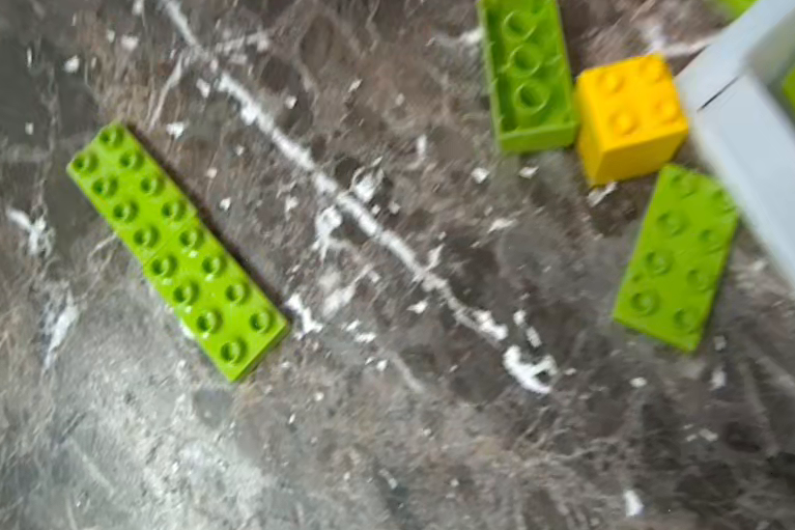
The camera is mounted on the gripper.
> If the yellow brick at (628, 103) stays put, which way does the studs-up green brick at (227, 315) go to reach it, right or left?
right
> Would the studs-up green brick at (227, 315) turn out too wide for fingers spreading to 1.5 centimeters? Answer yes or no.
yes
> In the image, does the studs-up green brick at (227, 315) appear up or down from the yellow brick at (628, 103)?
down
